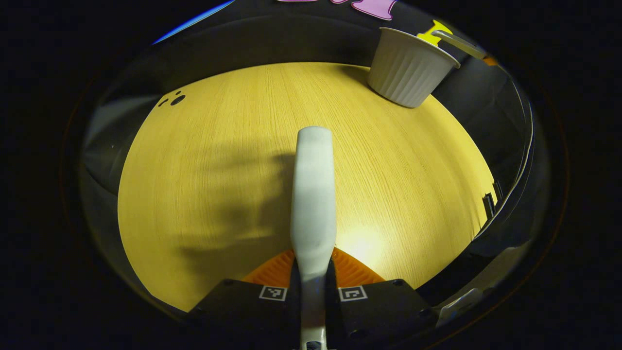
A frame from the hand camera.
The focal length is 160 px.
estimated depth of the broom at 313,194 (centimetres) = 11.5
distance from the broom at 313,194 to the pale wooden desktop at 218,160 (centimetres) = 16.6
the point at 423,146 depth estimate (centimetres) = 25.5
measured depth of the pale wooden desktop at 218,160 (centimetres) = 19.9
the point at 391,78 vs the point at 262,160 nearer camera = point at 262,160
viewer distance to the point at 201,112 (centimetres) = 23.6
